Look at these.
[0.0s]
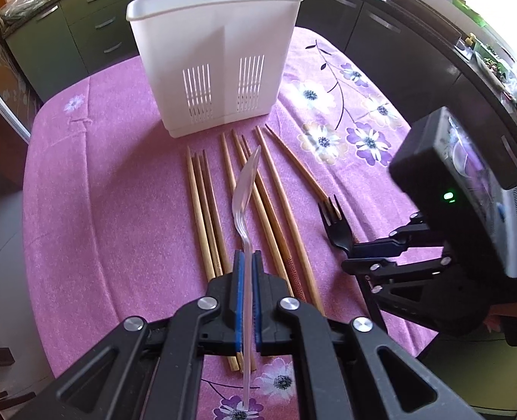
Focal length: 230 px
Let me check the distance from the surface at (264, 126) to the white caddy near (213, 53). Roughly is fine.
12cm
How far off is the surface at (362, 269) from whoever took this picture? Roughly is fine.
19cm
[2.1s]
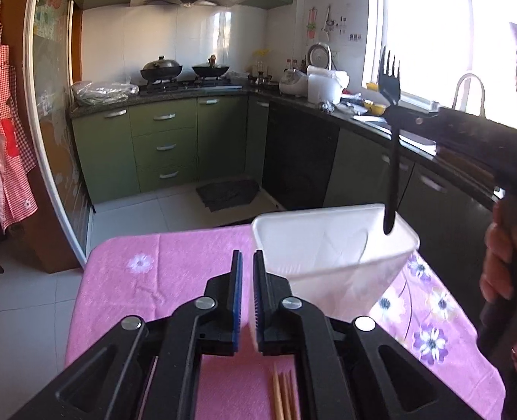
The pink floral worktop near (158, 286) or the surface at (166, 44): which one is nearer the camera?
the pink floral worktop near (158, 286)
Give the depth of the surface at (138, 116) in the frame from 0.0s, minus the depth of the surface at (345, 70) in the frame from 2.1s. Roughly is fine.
-115cm
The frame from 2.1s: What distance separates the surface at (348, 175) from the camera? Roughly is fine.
104cm
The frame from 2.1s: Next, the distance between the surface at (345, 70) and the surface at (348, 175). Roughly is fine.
96cm
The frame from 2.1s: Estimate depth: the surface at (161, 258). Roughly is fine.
34cm
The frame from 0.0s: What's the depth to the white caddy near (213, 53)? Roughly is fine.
16cm
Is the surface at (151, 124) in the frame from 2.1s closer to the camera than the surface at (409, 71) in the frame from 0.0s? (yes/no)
no
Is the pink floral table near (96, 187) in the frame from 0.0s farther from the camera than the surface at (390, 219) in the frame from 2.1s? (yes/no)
yes
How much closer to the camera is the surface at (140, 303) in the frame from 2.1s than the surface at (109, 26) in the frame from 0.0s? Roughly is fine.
67cm
